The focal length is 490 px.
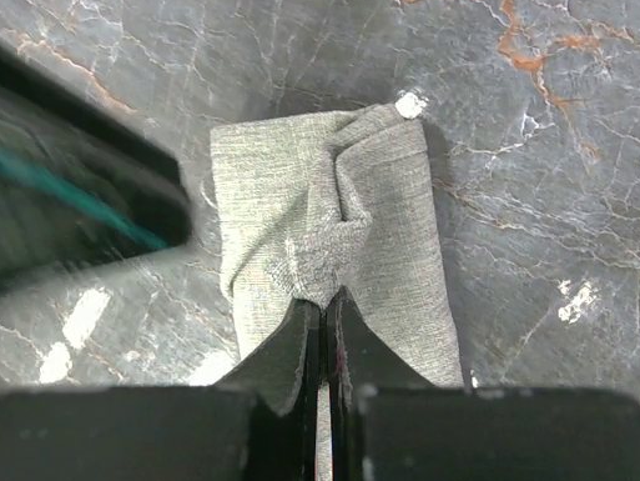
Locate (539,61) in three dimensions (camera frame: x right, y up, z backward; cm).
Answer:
(7.2, 5.9, -15.6)

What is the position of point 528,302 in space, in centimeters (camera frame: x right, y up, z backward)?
(7.3, -2.2, -16.8)

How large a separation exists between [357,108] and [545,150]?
68 millimetres

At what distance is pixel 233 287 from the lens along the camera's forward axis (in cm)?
18.4

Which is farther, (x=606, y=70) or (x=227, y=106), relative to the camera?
(x=227, y=106)

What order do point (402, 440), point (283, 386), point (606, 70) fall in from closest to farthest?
point (402, 440), point (283, 386), point (606, 70)

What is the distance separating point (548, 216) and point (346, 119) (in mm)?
76

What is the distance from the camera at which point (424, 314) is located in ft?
0.53

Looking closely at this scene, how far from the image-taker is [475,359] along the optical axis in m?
0.18

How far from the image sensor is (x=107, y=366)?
255 millimetres

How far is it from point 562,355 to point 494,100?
0.09 meters

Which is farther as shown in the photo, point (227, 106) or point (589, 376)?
point (227, 106)

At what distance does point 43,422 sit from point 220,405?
0.01 metres

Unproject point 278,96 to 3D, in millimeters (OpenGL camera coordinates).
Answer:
(-16, 58, -195)

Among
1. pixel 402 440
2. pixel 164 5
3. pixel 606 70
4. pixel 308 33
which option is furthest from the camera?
pixel 164 5

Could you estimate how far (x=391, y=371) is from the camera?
0.08m

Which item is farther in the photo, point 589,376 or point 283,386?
point 589,376

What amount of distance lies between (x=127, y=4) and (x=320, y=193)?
15.3cm

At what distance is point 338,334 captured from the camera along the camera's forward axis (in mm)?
104

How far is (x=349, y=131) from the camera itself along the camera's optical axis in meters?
0.15

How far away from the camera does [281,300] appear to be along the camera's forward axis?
0.575 feet

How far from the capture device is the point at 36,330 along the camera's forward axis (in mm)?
273

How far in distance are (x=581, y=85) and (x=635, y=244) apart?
0.176ft
